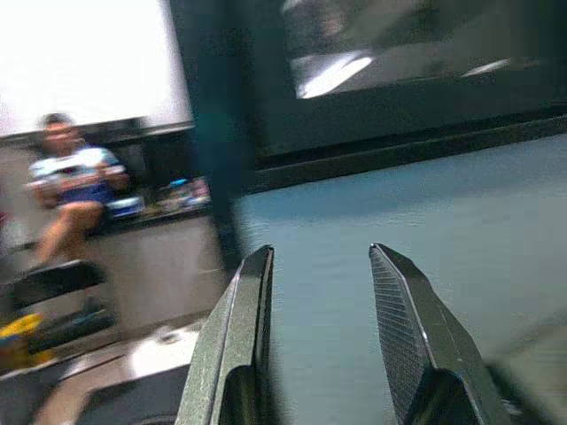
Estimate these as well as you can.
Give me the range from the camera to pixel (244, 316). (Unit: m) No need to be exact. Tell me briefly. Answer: 0.08 metres.
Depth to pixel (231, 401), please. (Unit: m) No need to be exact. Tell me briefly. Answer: It's 0.06 metres away.
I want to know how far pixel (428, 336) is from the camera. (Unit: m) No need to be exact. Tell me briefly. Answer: It's roughly 0.07 metres from the lens.
